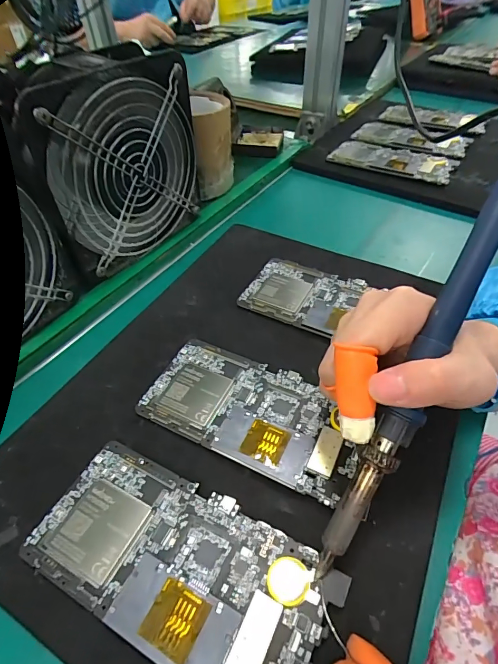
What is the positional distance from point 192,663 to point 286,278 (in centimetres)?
26.5

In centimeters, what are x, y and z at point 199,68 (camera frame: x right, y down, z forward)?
(-13.5, -71.5, 101.5)

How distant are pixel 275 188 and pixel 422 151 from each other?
20.3cm

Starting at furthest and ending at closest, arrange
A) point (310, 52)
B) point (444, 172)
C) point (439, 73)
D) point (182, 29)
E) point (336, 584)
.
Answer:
point (182, 29), point (310, 52), point (439, 73), point (444, 172), point (336, 584)

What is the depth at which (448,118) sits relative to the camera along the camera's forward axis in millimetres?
582

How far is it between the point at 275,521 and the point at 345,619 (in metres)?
0.054

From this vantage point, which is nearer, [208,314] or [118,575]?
[118,575]

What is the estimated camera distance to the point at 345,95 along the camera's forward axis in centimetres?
66.8

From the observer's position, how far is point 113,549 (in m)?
0.191

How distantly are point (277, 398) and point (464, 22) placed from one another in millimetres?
1297

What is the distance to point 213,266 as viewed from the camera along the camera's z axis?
1.183 ft

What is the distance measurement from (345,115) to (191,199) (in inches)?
15.05

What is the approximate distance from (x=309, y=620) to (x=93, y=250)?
29.3 cm

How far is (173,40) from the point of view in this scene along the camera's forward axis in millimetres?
1076

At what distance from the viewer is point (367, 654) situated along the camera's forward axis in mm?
150

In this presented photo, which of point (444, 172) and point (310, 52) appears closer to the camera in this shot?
point (444, 172)

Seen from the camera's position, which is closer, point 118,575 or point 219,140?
point 118,575

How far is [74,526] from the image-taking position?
19.9 centimetres

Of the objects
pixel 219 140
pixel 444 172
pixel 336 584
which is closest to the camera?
pixel 336 584

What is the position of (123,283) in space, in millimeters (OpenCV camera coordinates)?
(-115, -45, 343)

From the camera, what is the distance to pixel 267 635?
16.7cm

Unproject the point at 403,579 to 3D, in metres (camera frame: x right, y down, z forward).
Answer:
(0.078, 0.126, 0.190)

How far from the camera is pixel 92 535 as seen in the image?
0.644 ft
